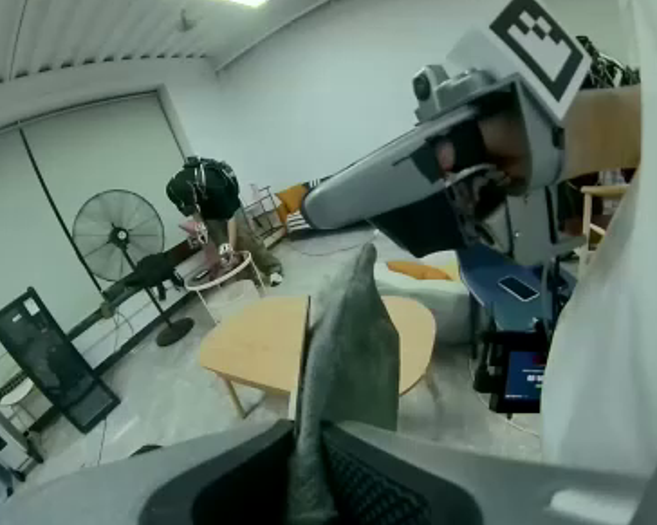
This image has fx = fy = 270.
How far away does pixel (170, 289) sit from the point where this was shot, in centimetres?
approx. 282.3 cm
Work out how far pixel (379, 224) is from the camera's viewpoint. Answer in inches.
approx. 7.7 in
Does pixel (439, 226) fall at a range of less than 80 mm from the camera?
nope
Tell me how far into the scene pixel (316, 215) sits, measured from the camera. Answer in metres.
approx. 0.148 m
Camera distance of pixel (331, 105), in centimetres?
approx. 324.9 cm
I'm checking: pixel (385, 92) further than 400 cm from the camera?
nope
